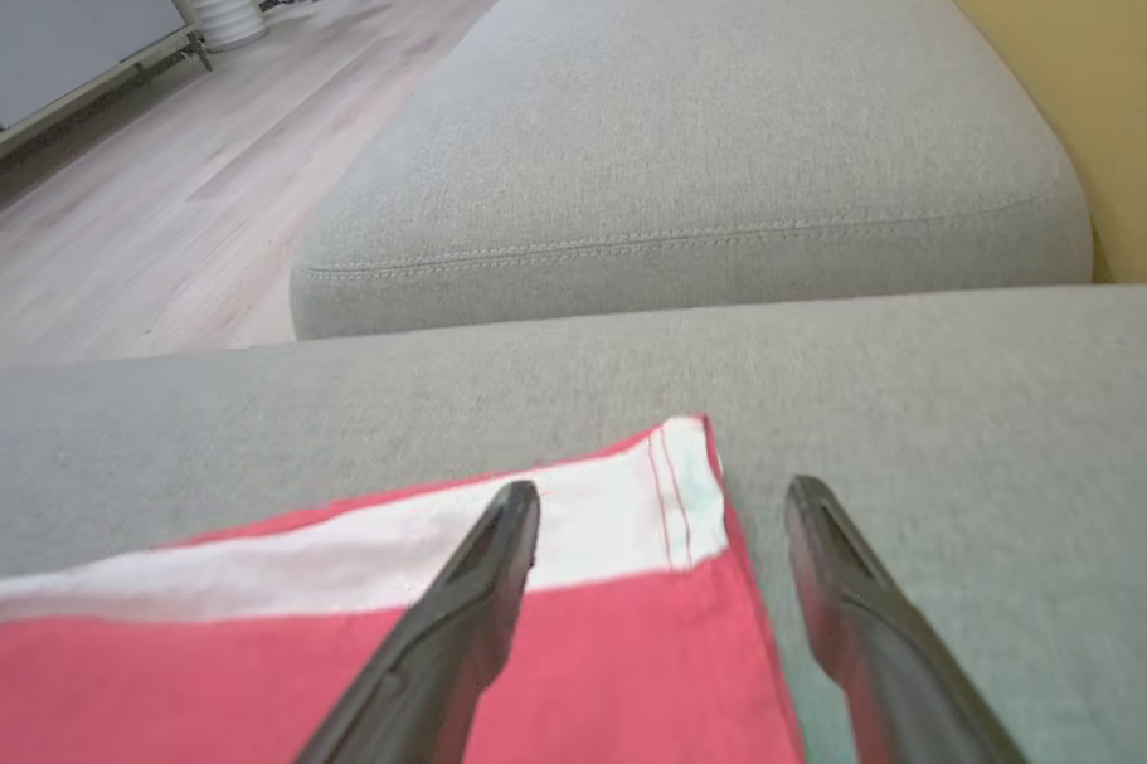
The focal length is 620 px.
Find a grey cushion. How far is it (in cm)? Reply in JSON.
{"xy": [722, 126], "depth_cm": 40.7}
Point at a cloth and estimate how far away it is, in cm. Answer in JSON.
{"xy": [90, 702], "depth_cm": 13.9}
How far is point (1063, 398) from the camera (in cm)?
19.7
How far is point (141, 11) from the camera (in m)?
2.068
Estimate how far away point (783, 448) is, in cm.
19.4
